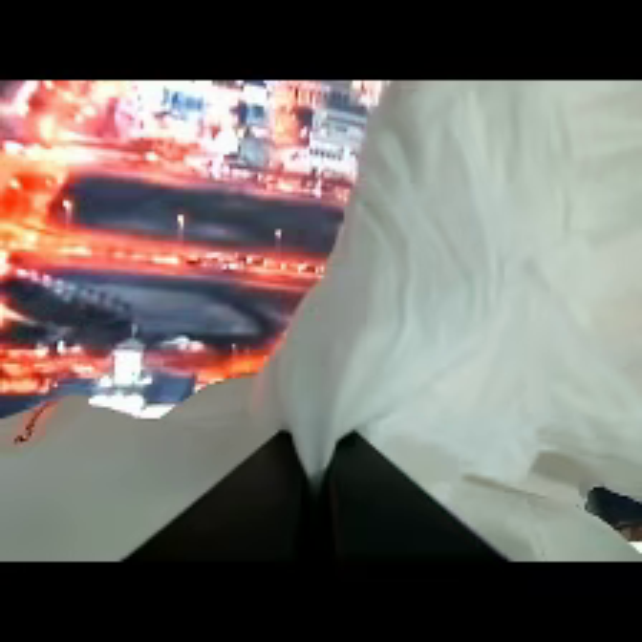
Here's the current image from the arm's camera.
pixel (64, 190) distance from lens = 30.1 cm
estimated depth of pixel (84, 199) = 30.5 cm
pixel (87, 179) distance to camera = 30.4 cm
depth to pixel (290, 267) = 34.9 cm
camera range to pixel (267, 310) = 34.9 cm
